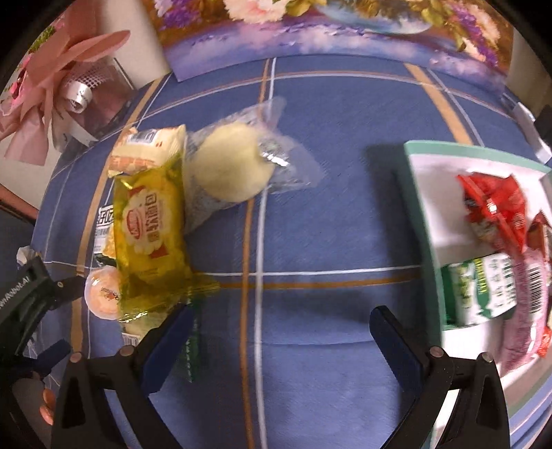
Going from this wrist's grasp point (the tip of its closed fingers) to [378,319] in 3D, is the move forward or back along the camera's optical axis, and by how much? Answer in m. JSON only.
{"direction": "back", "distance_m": 0.035}

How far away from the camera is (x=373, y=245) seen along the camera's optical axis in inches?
5.05

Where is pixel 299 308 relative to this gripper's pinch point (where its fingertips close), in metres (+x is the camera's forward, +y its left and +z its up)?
(-0.004, -0.011, -0.004)

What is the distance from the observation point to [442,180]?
5.03 inches

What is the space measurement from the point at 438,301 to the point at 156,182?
7.18 inches

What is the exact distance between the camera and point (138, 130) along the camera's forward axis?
0.723 ft

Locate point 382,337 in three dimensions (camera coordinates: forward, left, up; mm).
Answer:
(90, -52, -48)

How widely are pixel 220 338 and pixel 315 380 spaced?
0.067 m

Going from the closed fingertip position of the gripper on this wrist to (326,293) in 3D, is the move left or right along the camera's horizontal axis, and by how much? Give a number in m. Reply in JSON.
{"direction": "right", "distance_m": 0.028}

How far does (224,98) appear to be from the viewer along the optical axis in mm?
199

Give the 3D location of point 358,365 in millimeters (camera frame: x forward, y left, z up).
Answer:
(109, -49, -76)

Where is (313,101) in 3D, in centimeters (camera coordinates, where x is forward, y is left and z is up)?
(17.4, -3.4, 13.9)

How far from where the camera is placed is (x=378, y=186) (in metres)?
0.139

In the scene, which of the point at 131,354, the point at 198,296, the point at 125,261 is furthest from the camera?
the point at 198,296

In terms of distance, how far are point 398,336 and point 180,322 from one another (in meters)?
0.101

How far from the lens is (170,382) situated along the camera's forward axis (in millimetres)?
122

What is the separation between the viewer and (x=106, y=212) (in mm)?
148

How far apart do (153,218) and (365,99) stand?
8.50 inches

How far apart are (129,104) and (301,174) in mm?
384

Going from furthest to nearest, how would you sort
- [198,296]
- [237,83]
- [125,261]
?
[237,83]
[198,296]
[125,261]

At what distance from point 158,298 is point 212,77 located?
29.4 cm

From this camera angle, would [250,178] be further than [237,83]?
No

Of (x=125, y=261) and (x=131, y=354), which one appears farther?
(x=125, y=261)

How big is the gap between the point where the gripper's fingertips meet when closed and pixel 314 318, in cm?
2.3

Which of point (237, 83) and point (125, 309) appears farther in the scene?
point (237, 83)

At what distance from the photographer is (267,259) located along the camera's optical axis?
0.137 metres

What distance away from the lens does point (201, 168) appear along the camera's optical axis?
0.407 ft
